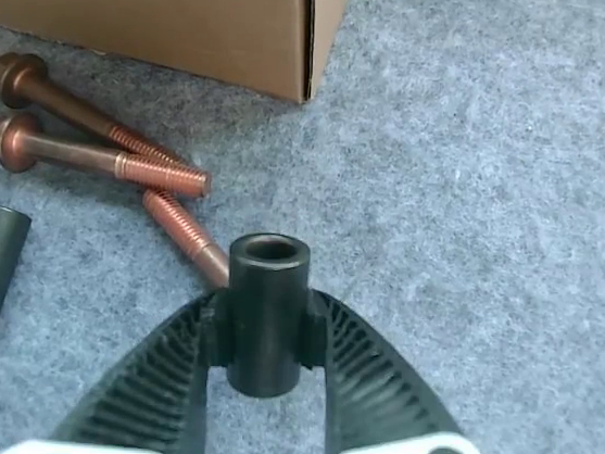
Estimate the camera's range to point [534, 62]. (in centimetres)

Approx. 18.1 cm.

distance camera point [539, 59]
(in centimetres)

Approx. 18.1 cm.

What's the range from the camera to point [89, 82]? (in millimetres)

Approx. 179 mm.

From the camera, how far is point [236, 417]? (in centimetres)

Approx. 14.9 cm.

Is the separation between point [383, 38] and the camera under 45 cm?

Yes.

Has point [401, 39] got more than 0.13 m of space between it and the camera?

Yes.

